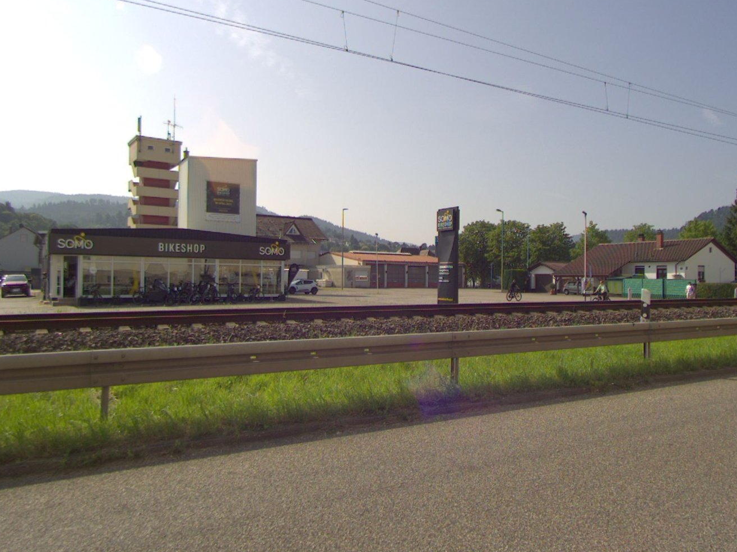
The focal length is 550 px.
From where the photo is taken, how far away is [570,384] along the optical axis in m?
7.16

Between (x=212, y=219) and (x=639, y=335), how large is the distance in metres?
56.7

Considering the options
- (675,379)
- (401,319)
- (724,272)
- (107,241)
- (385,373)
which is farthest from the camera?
(724,272)

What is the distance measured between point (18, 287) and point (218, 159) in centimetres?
2682

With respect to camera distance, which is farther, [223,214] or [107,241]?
[223,214]

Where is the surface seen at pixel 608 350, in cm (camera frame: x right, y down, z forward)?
(416, 124, 972)

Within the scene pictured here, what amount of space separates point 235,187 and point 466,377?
58.3 metres

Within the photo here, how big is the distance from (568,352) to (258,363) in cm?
602

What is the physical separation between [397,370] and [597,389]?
8.47 ft

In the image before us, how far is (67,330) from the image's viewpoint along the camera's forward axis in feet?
28.2

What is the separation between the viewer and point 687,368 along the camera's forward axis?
8586mm

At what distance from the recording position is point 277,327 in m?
10.2

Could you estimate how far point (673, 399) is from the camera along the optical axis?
6755mm

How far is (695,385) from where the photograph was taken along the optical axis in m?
7.60

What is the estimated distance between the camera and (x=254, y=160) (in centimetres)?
6333

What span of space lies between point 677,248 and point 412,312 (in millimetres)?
52631

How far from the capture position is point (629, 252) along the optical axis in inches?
2357

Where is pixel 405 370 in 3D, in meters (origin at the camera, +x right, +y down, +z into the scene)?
(0.49, 1.24, 7.57)

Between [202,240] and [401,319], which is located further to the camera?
[202,240]

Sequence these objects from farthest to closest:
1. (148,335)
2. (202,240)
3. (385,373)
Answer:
(202,240) > (148,335) > (385,373)

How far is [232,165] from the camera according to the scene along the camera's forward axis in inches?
2439

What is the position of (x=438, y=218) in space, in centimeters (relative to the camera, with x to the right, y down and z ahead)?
(424, -337, 3381)

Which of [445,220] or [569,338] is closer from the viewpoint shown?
[569,338]
